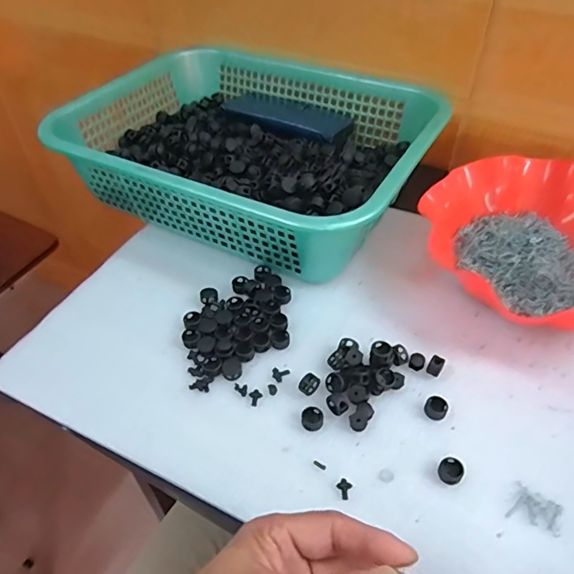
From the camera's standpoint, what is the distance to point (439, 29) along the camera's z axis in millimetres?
557

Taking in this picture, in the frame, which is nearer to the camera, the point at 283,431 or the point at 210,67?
the point at 283,431

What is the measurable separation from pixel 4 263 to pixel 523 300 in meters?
0.80

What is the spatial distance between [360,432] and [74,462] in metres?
0.97

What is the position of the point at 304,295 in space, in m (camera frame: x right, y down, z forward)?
(0.017, 0.008, 0.484)

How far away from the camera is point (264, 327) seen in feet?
1.49

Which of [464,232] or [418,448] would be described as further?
[464,232]

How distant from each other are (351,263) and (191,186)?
0.18m

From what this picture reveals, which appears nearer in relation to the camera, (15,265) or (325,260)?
(325,260)

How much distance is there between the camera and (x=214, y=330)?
454mm

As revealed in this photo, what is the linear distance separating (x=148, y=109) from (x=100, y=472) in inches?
32.70

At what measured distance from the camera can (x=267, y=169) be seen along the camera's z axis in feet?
1.75

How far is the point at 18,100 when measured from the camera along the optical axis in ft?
4.11

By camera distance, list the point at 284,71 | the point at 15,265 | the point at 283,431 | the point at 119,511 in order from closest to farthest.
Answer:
the point at 283,431 → the point at 284,71 → the point at 15,265 → the point at 119,511

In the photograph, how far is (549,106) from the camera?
0.56m

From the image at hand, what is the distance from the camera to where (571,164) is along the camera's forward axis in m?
0.53

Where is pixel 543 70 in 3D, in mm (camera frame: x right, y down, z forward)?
(273, -231, 532)

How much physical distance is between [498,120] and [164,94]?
1.425 ft

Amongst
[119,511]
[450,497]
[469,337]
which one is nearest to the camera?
[450,497]

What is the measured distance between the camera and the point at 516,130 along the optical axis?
59.2 centimetres

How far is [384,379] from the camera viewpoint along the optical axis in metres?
0.41

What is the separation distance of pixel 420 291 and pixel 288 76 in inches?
14.07

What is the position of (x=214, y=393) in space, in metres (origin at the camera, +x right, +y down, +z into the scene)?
(-0.061, 0.088, 0.417)
